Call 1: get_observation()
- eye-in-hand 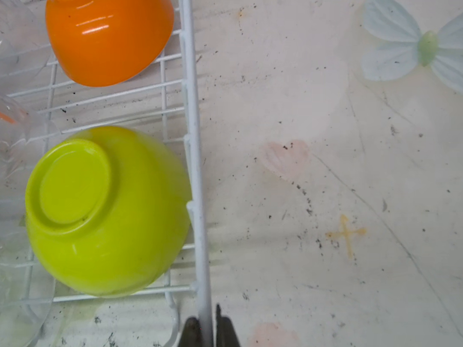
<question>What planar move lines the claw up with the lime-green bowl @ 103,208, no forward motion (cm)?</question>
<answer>Left: 4.9 centimetres, then up: 0.8 centimetres</answer>
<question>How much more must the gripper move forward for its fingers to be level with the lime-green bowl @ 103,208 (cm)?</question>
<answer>5.7 centimetres</answer>
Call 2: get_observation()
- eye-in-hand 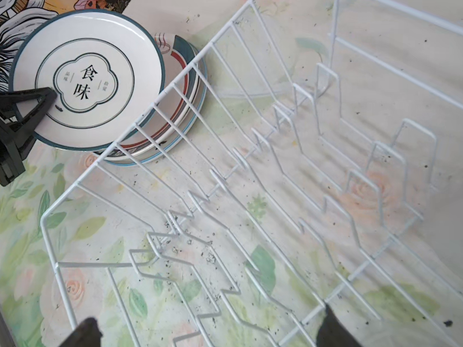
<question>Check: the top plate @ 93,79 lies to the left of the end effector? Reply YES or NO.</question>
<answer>YES</answer>
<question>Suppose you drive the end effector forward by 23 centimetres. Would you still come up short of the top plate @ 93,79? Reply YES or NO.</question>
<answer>YES</answer>
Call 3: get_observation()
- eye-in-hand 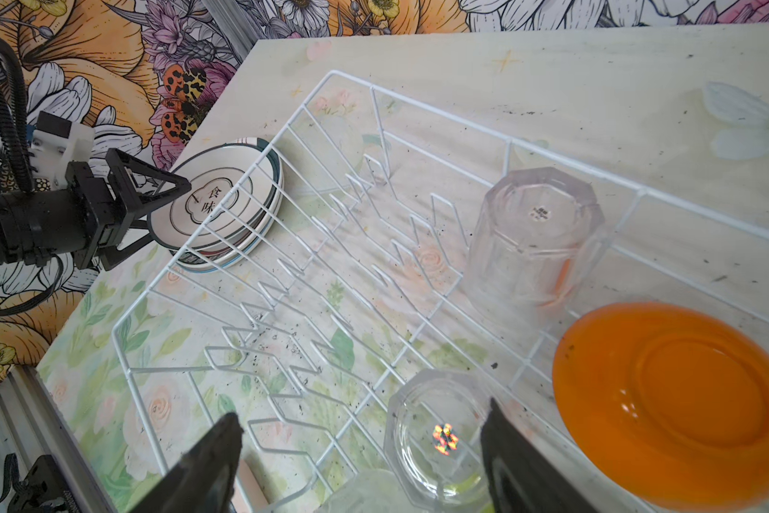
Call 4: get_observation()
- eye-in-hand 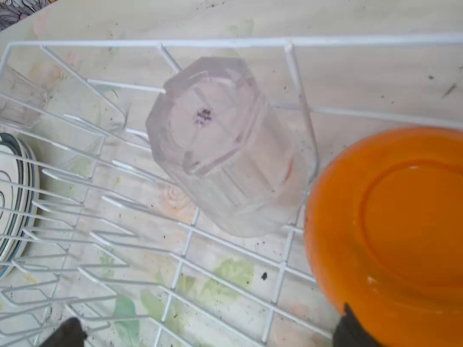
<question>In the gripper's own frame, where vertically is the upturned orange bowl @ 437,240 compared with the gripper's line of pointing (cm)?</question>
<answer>Up: 1.1 centimetres</answer>
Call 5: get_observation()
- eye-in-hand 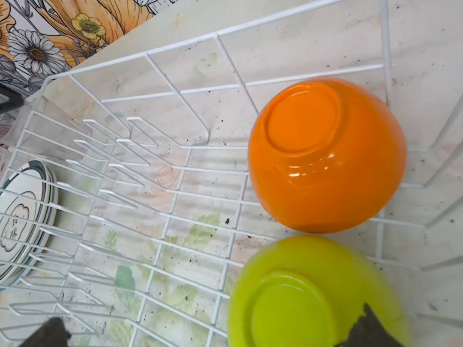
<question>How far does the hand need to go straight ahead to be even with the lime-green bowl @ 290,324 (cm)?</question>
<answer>3.9 centimetres</answer>
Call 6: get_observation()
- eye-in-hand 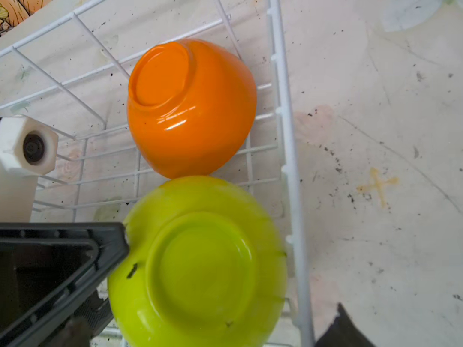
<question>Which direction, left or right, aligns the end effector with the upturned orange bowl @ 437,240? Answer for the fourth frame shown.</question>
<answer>Right</answer>
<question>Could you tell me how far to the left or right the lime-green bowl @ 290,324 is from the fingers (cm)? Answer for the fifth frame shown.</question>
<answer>Right: 4.5 centimetres</answer>
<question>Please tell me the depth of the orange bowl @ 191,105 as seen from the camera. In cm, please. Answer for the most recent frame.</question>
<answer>20.2 centimetres</answer>
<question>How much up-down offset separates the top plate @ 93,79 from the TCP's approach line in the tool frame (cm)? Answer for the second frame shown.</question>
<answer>Up: 1.9 centimetres</answer>
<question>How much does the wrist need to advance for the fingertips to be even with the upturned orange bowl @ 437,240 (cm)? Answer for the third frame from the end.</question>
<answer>2.9 centimetres</answer>
